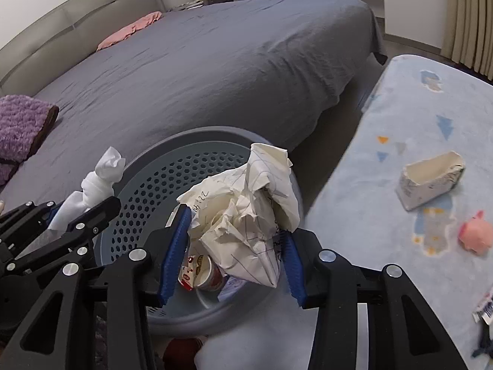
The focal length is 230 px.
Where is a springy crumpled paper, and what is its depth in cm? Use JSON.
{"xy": [247, 214], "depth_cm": 10.8}
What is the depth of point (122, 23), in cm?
172.0
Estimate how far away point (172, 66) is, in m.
0.53
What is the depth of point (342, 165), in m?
0.24
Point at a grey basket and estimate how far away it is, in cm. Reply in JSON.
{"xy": [157, 181], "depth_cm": 35.6}
